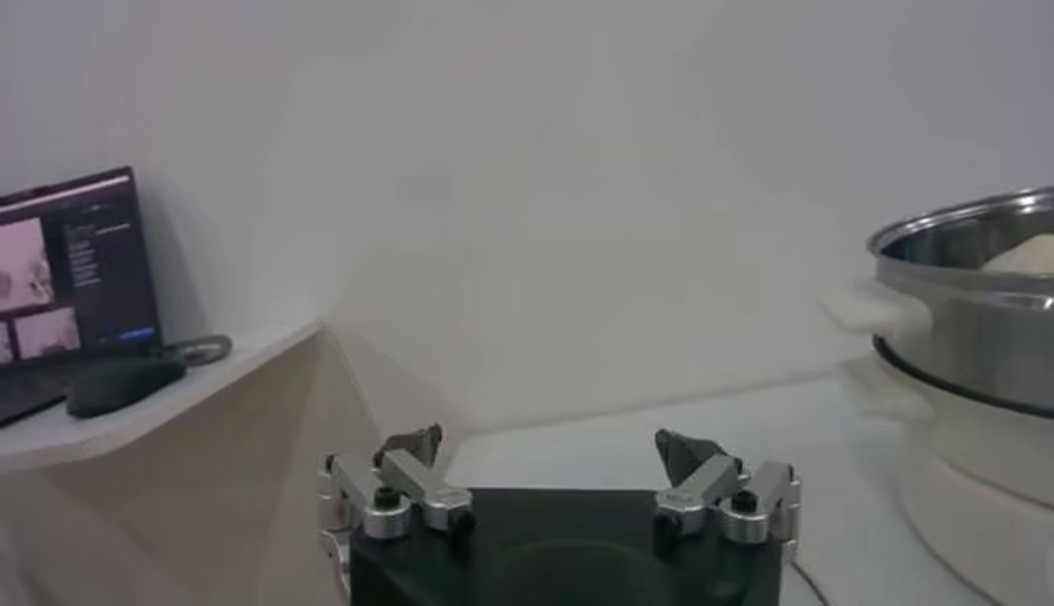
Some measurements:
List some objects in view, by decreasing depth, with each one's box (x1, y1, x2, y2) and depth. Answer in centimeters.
- black laptop: [0, 168, 161, 427], 75.1 cm
- black computer mouse: [66, 357, 186, 418], 49.9 cm
- white electric steamer pot: [823, 189, 1054, 606], 29.9 cm

